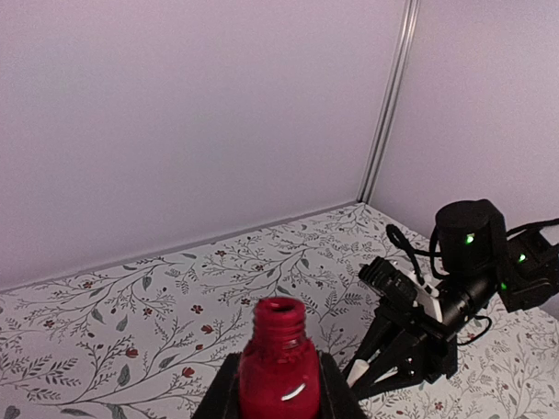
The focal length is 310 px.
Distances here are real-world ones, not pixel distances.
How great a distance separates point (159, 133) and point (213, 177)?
139 mm

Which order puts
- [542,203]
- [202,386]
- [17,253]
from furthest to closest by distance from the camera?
[542,203] > [17,253] > [202,386]

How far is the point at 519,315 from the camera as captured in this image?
50.7 cm

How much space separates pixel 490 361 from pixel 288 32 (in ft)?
2.20

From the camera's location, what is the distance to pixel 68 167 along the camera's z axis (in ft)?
1.21

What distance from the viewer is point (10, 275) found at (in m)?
0.35

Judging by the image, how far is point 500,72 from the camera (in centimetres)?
57.7

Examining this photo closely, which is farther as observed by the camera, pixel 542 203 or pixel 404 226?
pixel 404 226

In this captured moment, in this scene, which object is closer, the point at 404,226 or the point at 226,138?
the point at 226,138

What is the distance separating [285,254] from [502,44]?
717 mm

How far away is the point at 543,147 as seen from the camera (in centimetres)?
53.9

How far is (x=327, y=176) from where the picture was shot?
79.0 centimetres

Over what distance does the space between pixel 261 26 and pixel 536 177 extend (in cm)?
68.5

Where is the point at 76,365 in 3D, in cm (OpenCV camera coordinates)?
(-23.7, 18.3, 28.4)

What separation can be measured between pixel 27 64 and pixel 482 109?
2.931 feet

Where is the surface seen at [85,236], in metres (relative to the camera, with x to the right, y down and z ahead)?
(-0.305, 0.043, 0.429)

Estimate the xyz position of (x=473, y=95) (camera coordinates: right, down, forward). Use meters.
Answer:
(0.485, -0.284, 0.643)

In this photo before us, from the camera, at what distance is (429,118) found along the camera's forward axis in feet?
2.46

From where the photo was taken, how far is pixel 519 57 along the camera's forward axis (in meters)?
0.53

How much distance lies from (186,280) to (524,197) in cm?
75.8

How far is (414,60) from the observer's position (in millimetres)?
738

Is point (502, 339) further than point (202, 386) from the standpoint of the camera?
Yes

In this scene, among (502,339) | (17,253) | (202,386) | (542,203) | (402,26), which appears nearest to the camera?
(202,386)
